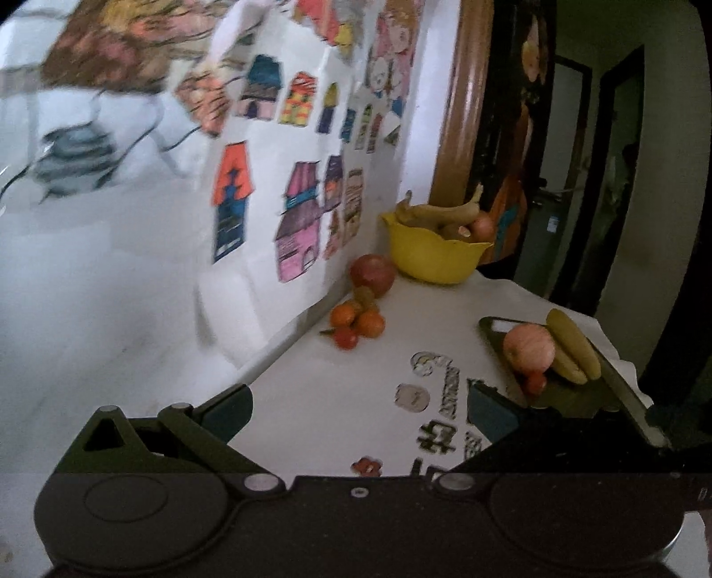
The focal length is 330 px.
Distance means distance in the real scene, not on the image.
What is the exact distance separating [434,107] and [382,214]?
11.84 inches

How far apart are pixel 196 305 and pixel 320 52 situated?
0.234 meters

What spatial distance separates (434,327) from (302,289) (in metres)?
0.208

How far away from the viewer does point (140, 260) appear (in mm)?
153

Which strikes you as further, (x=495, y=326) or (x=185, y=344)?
(x=495, y=326)

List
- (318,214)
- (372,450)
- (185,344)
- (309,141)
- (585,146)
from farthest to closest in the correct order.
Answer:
(585,146) → (318,214) → (309,141) → (372,450) → (185,344)

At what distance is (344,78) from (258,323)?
10.21 inches

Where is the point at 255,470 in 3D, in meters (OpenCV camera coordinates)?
(-0.023, 0.036, 0.064)

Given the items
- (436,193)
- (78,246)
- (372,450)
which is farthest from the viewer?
(436,193)

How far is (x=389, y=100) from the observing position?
0.467 m

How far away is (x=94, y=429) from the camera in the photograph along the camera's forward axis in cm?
6.7

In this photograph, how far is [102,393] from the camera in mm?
141

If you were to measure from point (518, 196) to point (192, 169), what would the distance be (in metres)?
1.361

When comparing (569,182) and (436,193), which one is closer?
(436,193)

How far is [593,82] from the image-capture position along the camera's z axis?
1.684 metres

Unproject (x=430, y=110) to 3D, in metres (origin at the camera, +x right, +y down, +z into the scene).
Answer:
(0.164, -0.436, 0.642)

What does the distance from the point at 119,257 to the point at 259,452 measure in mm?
166

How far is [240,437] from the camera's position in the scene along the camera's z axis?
23.1 cm

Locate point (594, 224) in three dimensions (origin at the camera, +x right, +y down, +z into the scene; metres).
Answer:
(1.802, -0.617, 2.007)

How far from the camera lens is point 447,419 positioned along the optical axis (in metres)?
0.292

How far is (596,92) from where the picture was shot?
5.607 feet

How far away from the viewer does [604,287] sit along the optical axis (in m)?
1.482
